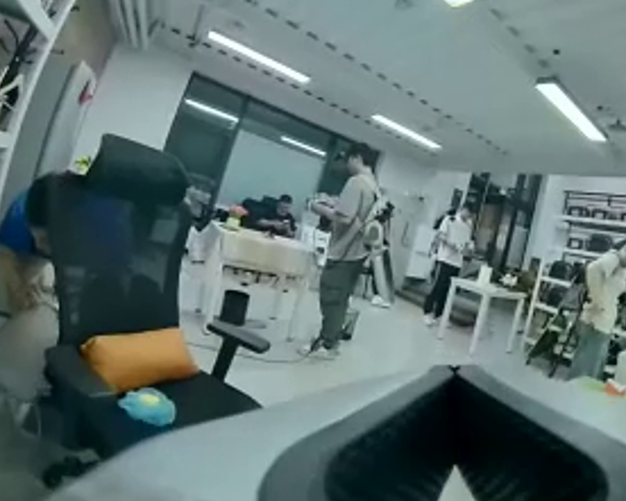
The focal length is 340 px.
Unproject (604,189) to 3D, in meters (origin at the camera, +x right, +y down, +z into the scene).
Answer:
(3.531, -0.664, 3.134)

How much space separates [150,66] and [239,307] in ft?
10.933

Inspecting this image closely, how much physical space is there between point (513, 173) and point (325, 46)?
2733 millimetres

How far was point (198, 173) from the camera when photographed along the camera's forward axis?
4543 mm

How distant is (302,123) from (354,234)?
8.610 feet

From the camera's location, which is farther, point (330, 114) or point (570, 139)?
point (330, 114)

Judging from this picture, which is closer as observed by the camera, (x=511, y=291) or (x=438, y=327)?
(x=511, y=291)

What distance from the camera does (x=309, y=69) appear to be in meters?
3.684

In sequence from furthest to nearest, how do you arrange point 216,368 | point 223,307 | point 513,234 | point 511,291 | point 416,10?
point 513,234 > point 511,291 > point 223,307 > point 416,10 > point 216,368

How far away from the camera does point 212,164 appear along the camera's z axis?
4.532 metres

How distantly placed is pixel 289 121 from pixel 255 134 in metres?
0.474

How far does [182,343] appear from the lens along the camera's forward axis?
117.0 centimetres

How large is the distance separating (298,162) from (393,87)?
1.589m

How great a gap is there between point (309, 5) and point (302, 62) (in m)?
0.919

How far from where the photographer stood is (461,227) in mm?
3569

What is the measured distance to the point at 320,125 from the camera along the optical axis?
4433mm

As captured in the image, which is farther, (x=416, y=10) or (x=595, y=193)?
(x=595, y=193)

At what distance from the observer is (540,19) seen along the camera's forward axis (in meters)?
1.605

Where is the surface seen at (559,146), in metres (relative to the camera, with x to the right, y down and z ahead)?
(2.914, -1.227, 3.253)

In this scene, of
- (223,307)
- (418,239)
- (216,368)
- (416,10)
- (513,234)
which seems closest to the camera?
(216,368)

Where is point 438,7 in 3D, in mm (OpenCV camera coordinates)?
(806, -1775, 1986)

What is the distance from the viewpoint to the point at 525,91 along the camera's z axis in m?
2.565

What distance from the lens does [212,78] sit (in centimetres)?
424.6
